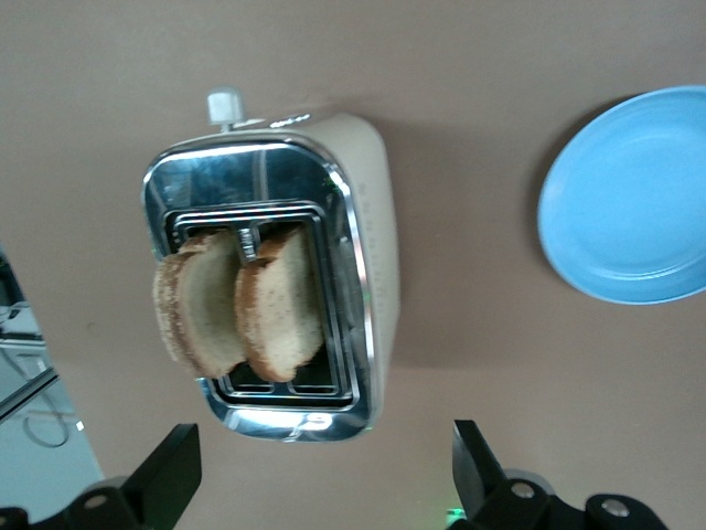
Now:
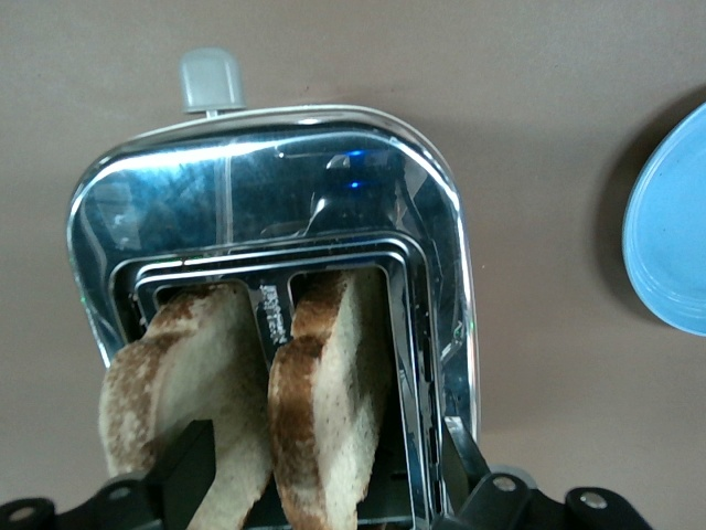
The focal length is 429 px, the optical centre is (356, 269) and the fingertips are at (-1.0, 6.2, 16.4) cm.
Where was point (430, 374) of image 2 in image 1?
[335, 289]
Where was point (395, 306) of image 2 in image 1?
[311, 244]
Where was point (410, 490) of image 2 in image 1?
[330, 363]
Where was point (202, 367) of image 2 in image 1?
[208, 272]
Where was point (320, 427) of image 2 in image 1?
[264, 306]
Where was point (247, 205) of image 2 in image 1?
[232, 184]
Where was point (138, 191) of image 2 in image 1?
[177, 173]
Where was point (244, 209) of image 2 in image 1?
[230, 185]
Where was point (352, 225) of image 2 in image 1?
[288, 197]
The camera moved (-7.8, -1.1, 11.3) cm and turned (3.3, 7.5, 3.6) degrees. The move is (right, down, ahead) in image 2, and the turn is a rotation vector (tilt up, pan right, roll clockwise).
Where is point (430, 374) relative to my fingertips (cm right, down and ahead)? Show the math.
In image 1: (335, 289)
Lens distortion: small
Corrected for the turn = (335, 289) rotated by (-3.3, -7.5, -3.6) degrees = (280, 317)
Disparity in x = 280 - 430 = -150 px
Pixels from centre = 280 - 356 = -76 px
Depth = (focal length · move right - pixels from centre · move ahead) / disparity = (429 · (-7.8) - (-76) · 11.3) / (-150) = (-3346.2 - (-858.8)) / (-150) = -2487.4 / (-150) = 16.6 cm
Right of the camera = (x - centre x) · depth / focal length = (430 - 356) · 16.6 / 429 = 2.9 cm
Down from the camera = (y - centre y) · depth / focal length = (374 - 269) · 16.6 / 429 = 4.1 cm
From the fingertips = (right, down, depth) - fingertips = (2.9, 4.1, 16.6) - (-1.0, 6.2, 16.4) = (3.9, -2.1, 0.2) cm
Between the fingers? no
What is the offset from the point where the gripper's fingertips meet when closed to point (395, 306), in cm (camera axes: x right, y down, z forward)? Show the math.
In image 1: (311, 244)
Lens distortion: small
Corrected for the turn = (311, 244) rotated by (-3.3, -7.5, -3.6) degrees = (252, 273)
Disparity in x = 252 - 395 = -143 px
Pixels from centre = 252 - 356 = -104 px
Depth = (focal length · move right - pixels from centre · move ahead) / disparity = (429 · (-7.8) - (-104) · 11.3) / (-143) = (-3346.2 - (-1175.2)) / (-143) = -2171 / (-143) = 15.2 cm
Right of the camera = (x - centre x) · depth / focal length = (395 - 356) · 15.2 / 429 = 1.4 cm
Down from the camera = (y - centre y) · depth / focal length = (306 - 269) · 15.2 / 429 = 1.3 cm
From the fingertips = (right, down, depth) - fingertips = (1.4, 1.3, 15.2) - (-1.0, 6.2, 16.4) = (2.4, -4.9, -1.2) cm
Between the fingers? no
